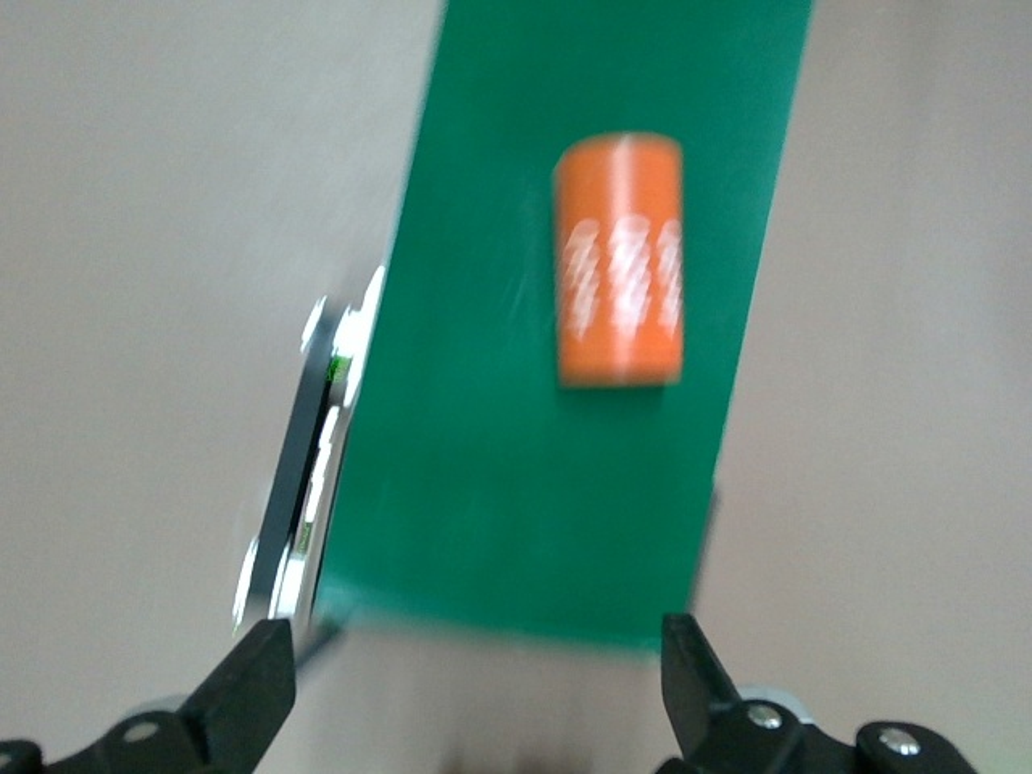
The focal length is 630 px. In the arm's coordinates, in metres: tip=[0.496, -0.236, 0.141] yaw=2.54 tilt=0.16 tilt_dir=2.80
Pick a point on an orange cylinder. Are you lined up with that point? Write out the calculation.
Orange cylinder: pixel (618, 181)
Going straight down, the gripper lands at: (461, 542)
Error right in the picture ≈ 0.058 m
Error up in the picture ≈ 0.135 m
Picture right, in the arm's axes = (cos(yaw), sin(yaw)) = (cos(2.54), sin(2.54)) = (-0.824, 0.566)
Picture up, in the arm's axes = (-sin(yaw), cos(yaw)) = (-0.566, -0.824)
Move = error right * picture right + error up * picture up = 0.058 * (-0.824, 0.566) + 0.135 * (-0.566, -0.824) = (-0.124, -0.078) m
Target = tip + move = (0.496, -0.236) + (-0.124, -0.078) = (0.372, -0.314) m
Length of the move = sqrt((-0.124)^2 + (-0.078)^2) = 0.146 m
Lined up (within 0.02 m)? 0.146 >= 0.02, so no
